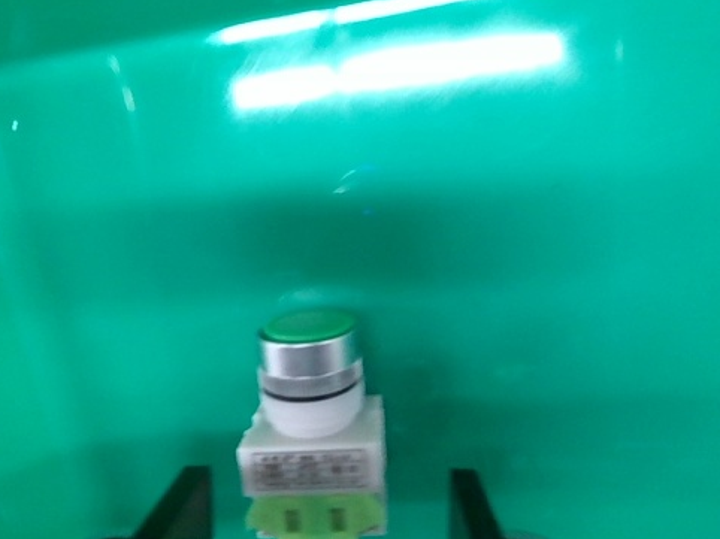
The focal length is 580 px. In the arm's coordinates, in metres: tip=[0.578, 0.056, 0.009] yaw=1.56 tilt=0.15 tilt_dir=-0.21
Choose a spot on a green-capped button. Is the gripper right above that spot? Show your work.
Green-capped button: at (314, 442)
Going straight down, the gripper lands at: (329, 494)
Error right in the image ≈ -0.002 m
Error up in the image ≈ 0.023 m
Image right, in the arm's axes = (cos(yaw), sin(yaw)) = (cos(1.56), sin(1.56)) = (0.011, 1.000)
Image up, in the arm's axes = (-sin(yaw), cos(yaw)) = (-1.000, 0.011)
Move = error right × image right + error up × image up = -0.002 × (0.011, 1.000) + 0.023 × (-1.000, 0.011) = (-0.023, -0.002) m
Goal = tip + move = (0.578, 0.056) + (-0.023, -0.002) = (0.555, 0.054) m
Distance to move = √((-0.023)² + (-0.002)²) = 0.023 m
Lined up (within 0.02 m)? 0.023 ≥ 0.02, so no
